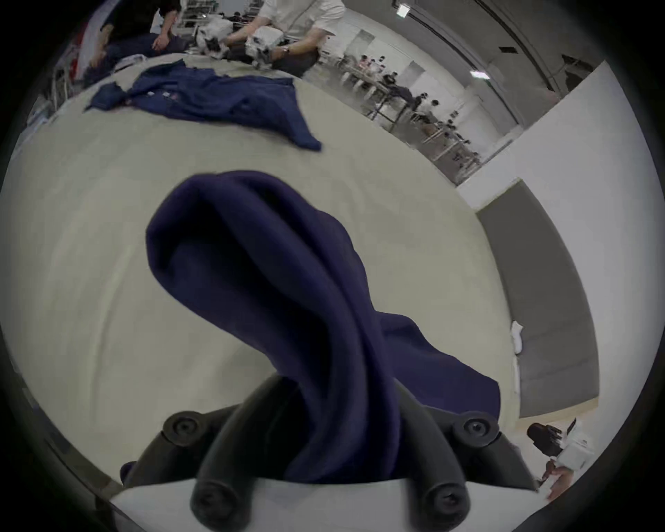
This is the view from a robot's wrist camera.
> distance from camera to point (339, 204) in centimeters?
29.7 centimetres
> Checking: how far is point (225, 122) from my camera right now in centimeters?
26.2 centimetres
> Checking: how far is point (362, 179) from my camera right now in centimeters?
36.6 centimetres
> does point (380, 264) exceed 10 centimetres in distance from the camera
Yes
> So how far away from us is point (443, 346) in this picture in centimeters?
28.1 centimetres
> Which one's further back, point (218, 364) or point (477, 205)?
Point (477, 205)
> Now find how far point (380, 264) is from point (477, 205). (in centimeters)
135.4 centimetres
